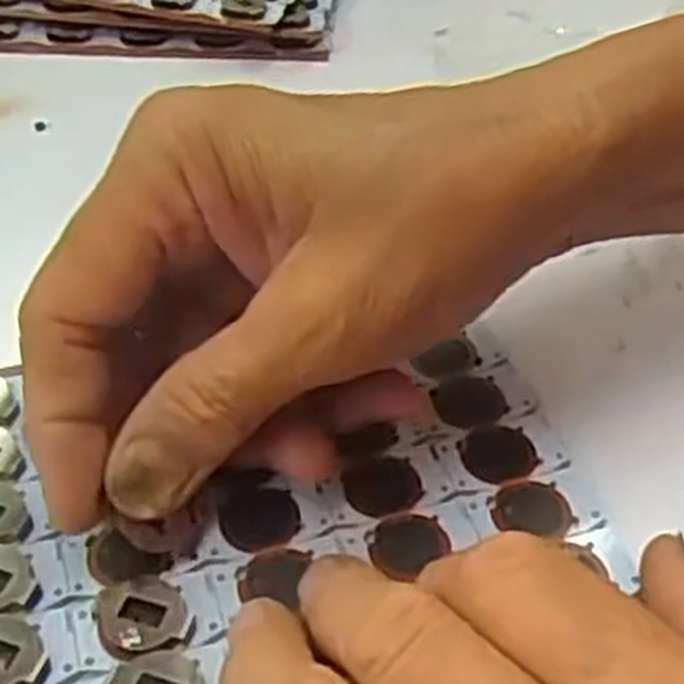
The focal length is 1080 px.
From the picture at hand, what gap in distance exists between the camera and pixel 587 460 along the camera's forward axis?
269mm

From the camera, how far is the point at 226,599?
0.243 meters

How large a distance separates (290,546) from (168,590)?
0.094 ft

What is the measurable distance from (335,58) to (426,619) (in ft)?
0.921

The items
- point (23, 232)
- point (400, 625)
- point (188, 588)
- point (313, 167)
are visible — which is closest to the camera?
point (400, 625)

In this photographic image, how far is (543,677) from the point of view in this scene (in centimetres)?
17.6

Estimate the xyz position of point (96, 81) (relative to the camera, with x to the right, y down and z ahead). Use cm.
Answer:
(-9.5, -10.0, 40.9)

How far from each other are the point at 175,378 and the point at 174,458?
18 mm

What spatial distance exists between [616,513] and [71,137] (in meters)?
0.230

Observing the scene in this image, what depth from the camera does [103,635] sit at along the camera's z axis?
23.2 cm

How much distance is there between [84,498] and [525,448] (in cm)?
10.7

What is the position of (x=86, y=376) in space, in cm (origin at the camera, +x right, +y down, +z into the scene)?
(-5.4, 0.7, 23.2)

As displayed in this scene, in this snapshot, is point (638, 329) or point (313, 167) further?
point (638, 329)

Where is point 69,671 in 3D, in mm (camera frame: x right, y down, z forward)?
(-55, 67, 230)

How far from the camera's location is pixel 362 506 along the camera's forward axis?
0.259 meters

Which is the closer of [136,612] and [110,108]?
[136,612]

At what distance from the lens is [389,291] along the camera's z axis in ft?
0.715

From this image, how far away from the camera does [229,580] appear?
0.246 meters

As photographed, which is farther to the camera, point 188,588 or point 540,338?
point 540,338

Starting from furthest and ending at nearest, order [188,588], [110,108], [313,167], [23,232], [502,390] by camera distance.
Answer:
[110,108]
[23,232]
[502,390]
[188,588]
[313,167]

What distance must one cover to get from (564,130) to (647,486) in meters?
0.091

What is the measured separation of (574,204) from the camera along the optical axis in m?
0.239

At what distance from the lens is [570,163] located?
230 mm
